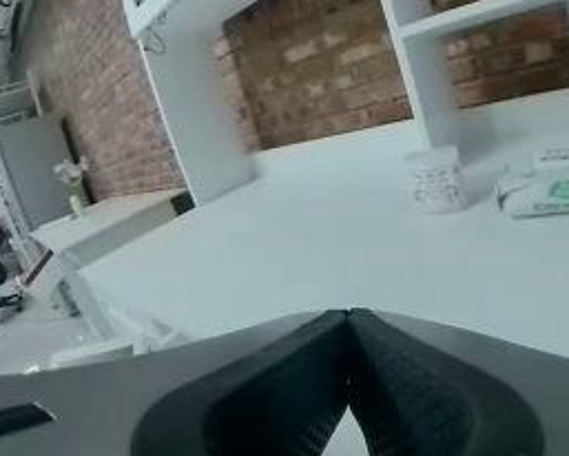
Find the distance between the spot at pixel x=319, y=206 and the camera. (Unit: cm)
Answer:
61.5
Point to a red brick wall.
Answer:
x=319, y=52
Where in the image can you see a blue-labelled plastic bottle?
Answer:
Not in the image.
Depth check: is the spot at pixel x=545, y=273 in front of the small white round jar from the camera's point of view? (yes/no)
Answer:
Yes.
